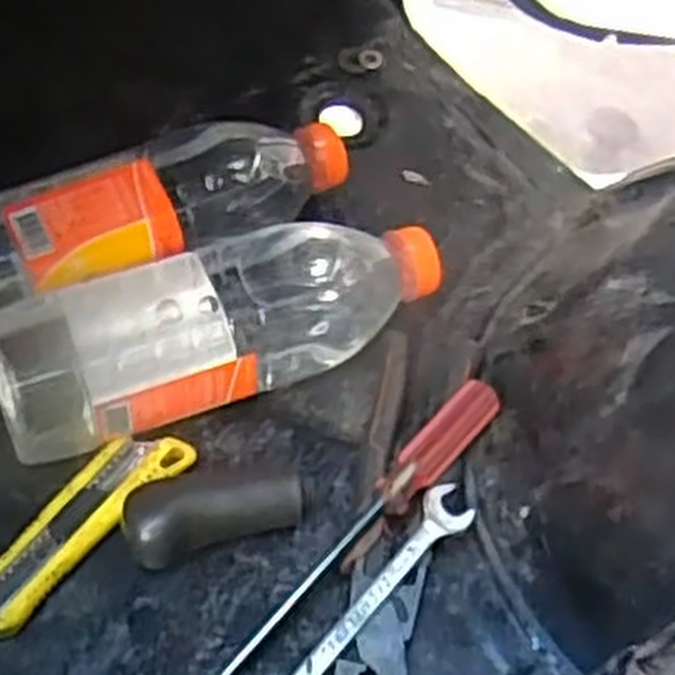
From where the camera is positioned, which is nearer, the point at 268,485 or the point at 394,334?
the point at 268,485

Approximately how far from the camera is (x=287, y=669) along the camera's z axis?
19.64 inches

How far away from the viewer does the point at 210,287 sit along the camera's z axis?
57.6cm

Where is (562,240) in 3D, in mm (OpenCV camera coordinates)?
(138, -60, 657)

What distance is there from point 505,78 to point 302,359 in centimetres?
108.1

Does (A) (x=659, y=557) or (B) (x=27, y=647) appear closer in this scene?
(A) (x=659, y=557)

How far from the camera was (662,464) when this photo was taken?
45.7cm

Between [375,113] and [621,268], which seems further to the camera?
[375,113]

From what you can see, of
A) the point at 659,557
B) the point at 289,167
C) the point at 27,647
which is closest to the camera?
the point at 659,557

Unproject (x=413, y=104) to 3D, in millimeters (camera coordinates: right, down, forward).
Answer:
(53, -162, 725)

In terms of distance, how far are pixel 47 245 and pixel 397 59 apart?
31.5 cm

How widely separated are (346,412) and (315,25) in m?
0.315

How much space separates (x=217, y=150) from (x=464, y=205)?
16.8 cm

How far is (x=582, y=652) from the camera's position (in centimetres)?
49.2

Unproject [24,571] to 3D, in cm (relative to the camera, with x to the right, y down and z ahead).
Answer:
(-15.1, 11.3, 50.8)

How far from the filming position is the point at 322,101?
722mm

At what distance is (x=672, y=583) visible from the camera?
1.463ft

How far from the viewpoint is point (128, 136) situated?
69.0 centimetres

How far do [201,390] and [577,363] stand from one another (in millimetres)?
189

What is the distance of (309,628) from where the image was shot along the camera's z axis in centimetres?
51.4

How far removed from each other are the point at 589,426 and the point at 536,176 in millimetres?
244

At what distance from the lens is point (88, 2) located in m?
0.725

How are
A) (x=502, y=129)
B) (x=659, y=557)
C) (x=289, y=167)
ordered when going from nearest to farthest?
(x=659, y=557) < (x=289, y=167) < (x=502, y=129)
